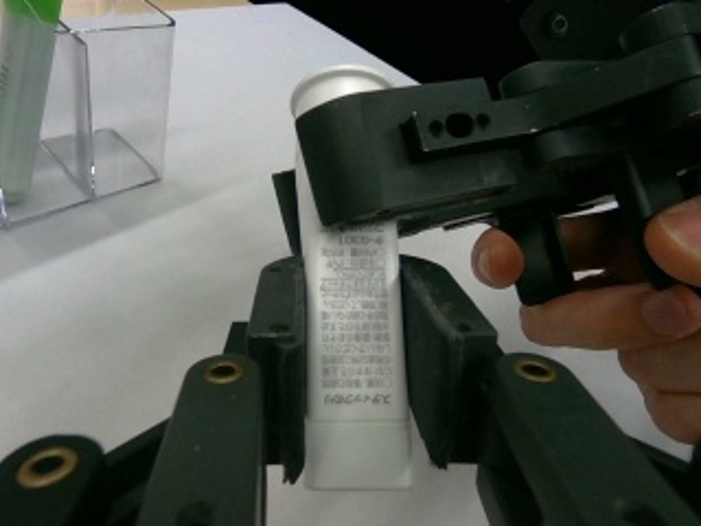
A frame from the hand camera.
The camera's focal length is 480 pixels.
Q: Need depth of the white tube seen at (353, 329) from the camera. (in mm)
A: About 89 millimeters.
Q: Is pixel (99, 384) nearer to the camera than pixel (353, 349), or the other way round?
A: Pixel (353, 349).
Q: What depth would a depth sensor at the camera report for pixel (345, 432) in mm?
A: About 85 millimeters.
